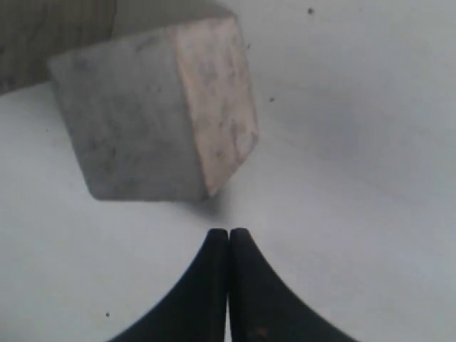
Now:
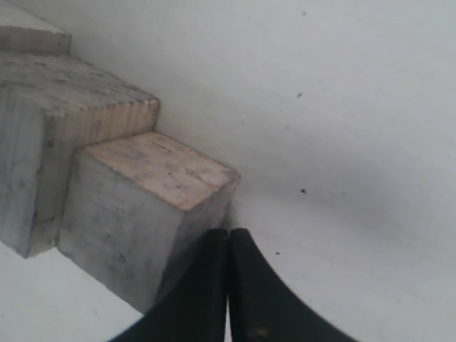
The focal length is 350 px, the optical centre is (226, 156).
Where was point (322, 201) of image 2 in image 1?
[328, 26]
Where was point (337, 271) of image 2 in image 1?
[337, 113]
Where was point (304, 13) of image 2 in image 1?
out of view
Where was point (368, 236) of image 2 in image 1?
[379, 65]
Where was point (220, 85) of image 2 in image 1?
out of view
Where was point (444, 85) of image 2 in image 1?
out of view
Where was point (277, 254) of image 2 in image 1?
[269, 100]
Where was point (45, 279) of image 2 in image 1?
[12, 152]
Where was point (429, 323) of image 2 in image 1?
[436, 164]
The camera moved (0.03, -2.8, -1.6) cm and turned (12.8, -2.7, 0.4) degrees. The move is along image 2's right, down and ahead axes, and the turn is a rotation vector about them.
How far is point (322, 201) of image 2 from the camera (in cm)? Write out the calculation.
Same point in image 1: (328, 26)
Lens distortion: small
With the camera's turn undone = (328, 26) rotated by (-12.8, 2.7, -0.4) degrees = (339, 108)
Shift in y = 108 - 201 = -93 px
Pixels from centre = 108 - 156 = -48 px
Depth = (focal length * move down - pixels from centre * move ahead) / shift = (350 * (-2.8) - (-48) * (-1.6)) / (-93) = (-980 - 76.8) / (-93) = -1056.8 / (-93) = 11.4 cm
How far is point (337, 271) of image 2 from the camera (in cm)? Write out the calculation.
Same point in image 1: (337, 113)
Lens distortion: small
With the camera's turn undone = (337, 113) rotated by (-12.8, 2.7, -0.4) degrees = (355, 191)
Shift in y = 191 - 271 = -80 px
Pixels from centre = 191 - 156 = 35 px
Depth = (focal length * move down - pixels from centre * move ahead) / shift = (350 * (-2.8) - 35 * (-1.6)) / (-80) = (-980 - (-56)) / (-80) = -924 / (-80) = 11.6 cm
